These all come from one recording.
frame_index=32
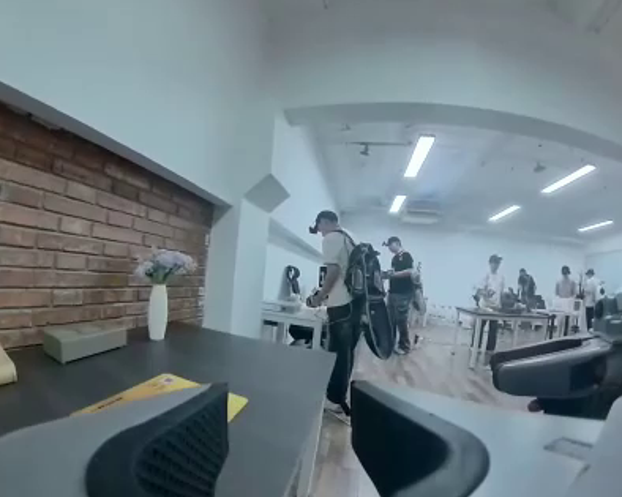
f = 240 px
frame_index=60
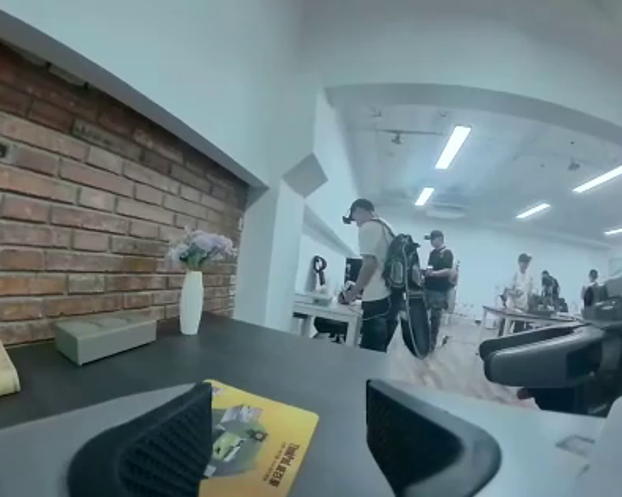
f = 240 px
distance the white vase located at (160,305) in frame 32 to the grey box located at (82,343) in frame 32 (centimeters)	31.9
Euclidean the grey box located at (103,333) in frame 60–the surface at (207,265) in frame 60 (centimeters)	62.0
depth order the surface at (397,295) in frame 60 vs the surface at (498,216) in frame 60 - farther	surface at (498,216) in frame 60
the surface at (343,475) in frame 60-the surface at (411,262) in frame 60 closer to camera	surface at (343,475) in frame 60
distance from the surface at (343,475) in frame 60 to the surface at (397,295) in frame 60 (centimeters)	144.2
